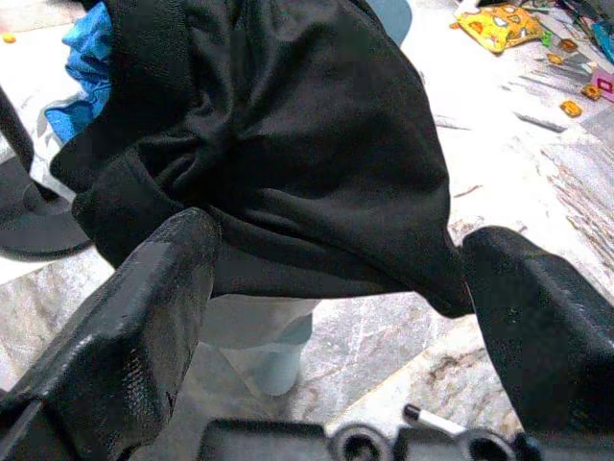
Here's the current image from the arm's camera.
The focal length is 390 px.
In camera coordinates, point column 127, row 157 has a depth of 8.4 inches.
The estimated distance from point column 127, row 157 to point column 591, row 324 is 8.4 inches.
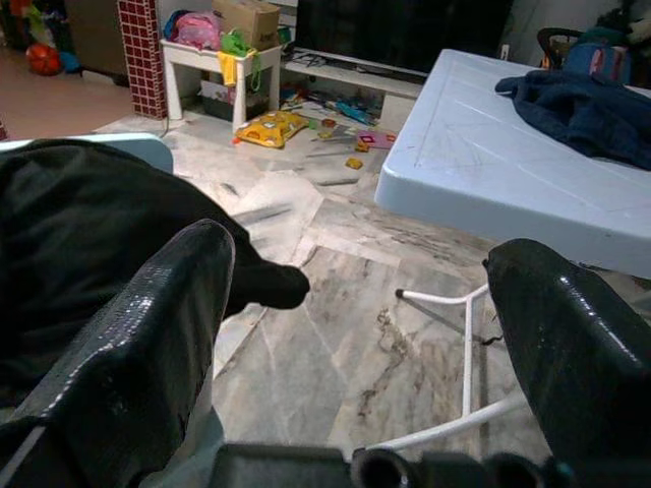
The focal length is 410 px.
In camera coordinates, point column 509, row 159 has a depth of 17.9 inches.
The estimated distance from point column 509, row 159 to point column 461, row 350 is 33.6 inches.
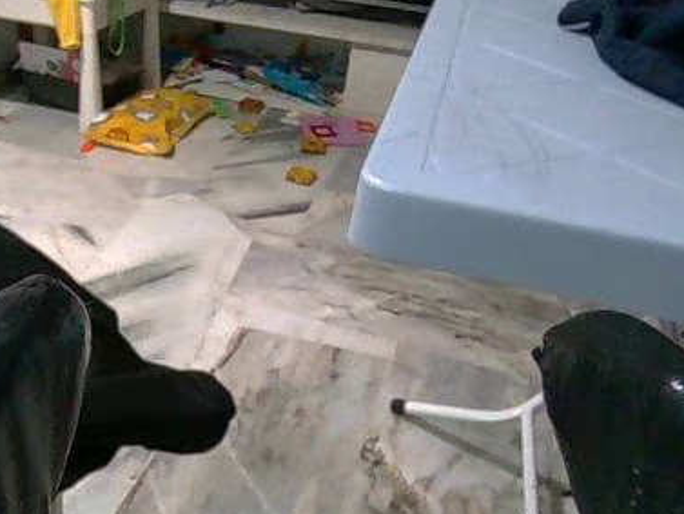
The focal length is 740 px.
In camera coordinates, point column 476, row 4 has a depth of 28.9 inches.
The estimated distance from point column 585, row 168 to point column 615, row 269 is 3.0 inches.
